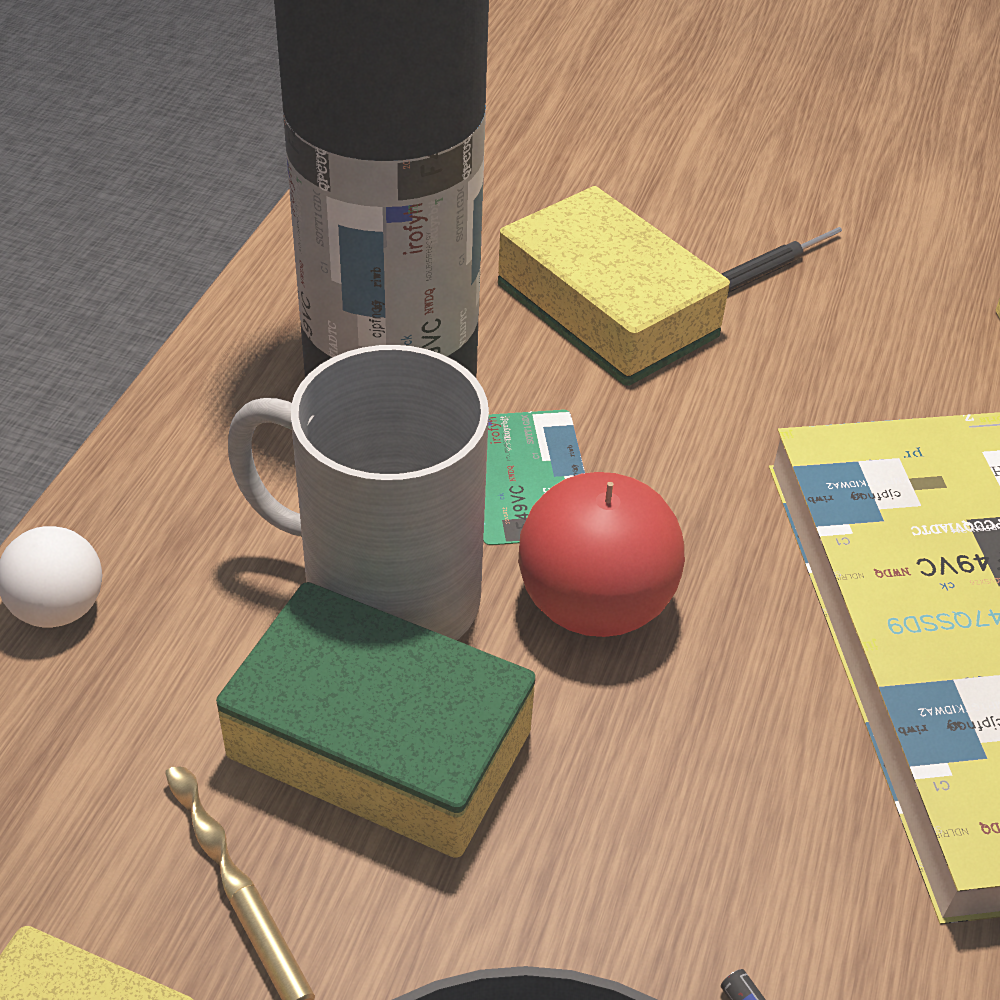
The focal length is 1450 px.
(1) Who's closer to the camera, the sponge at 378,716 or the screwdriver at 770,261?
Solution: That would be the sponge.
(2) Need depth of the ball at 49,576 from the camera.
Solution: About 59.3 centimeters.
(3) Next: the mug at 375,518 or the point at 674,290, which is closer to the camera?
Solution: Pretty sure it's the mug at 375,518.
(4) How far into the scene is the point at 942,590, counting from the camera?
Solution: Estimated at 62.0 centimeters.
